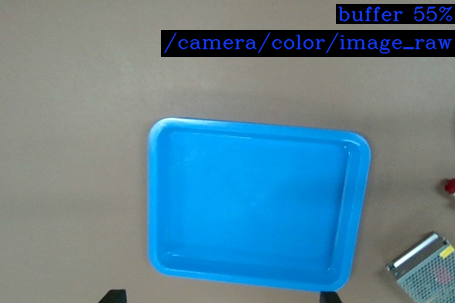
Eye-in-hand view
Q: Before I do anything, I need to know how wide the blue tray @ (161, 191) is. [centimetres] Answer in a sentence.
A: I'd say 33.8 centimetres.
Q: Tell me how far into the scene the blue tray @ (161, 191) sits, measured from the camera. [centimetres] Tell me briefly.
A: Depth: 52.9 centimetres.
